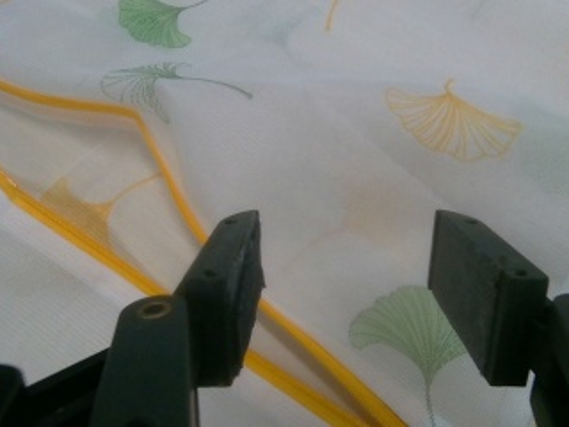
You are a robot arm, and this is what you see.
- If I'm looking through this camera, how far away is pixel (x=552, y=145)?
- The camera is 16.8 cm from pixel (x=552, y=145).
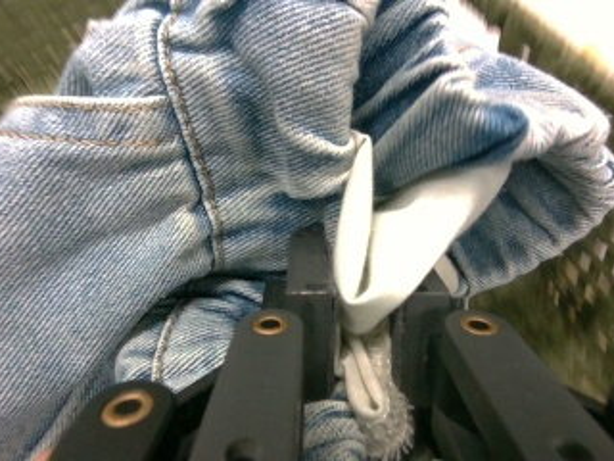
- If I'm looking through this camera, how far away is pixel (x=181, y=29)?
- The camera is 8.6 cm from pixel (x=181, y=29).
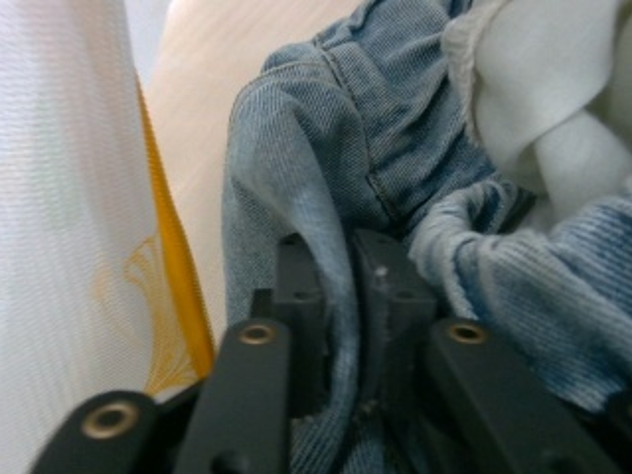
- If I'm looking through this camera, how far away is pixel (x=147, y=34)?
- The camera is 22.9 cm from pixel (x=147, y=34).
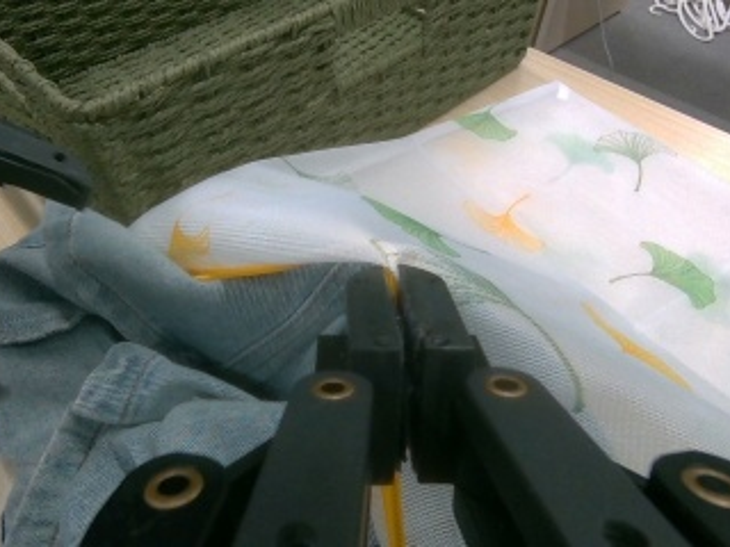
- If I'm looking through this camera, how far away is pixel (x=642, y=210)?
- The camera is 34.1 cm from pixel (x=642, y=210).
